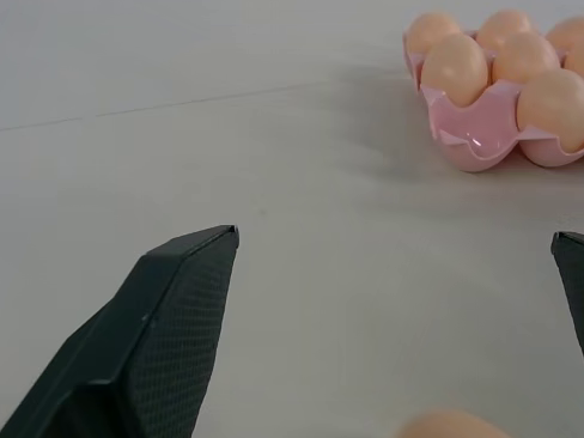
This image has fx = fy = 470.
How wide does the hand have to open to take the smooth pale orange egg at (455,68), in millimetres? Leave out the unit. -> 39
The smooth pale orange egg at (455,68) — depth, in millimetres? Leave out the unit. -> 266
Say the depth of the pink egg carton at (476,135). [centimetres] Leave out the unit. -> 25.4
